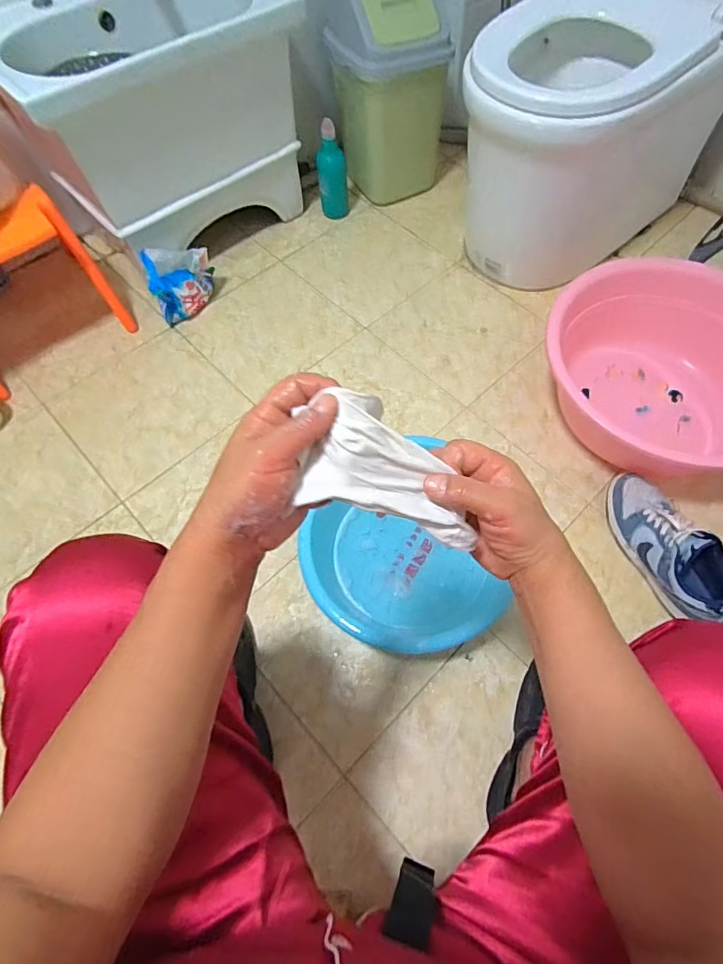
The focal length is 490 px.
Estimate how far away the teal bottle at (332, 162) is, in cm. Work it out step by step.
Opposite edges: (325, 116), (335, 219)
Physical span ≈ 25.7 cm
Span in pixels = sqrt((335 - 325)^2 + (219 - 116)^2) = 103 px
Depth = focal length * physical span / span in pixels = 490 * 25.7 / 103 = 122.3 cm
